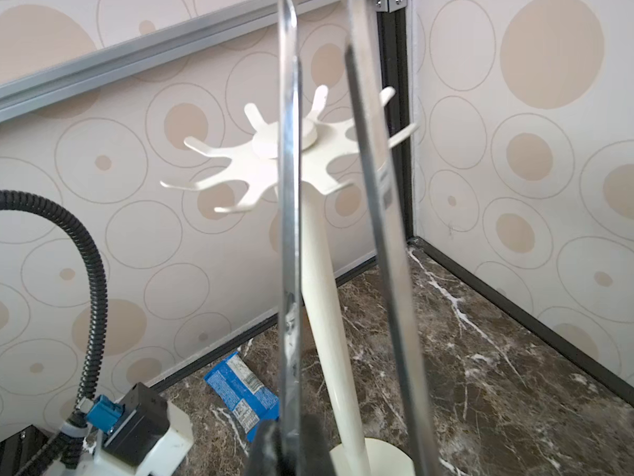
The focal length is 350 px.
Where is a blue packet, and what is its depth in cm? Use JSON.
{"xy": [239, 387], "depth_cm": 51.6}
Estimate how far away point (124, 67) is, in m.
0.388
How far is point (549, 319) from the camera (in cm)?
50.3
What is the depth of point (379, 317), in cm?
56.4
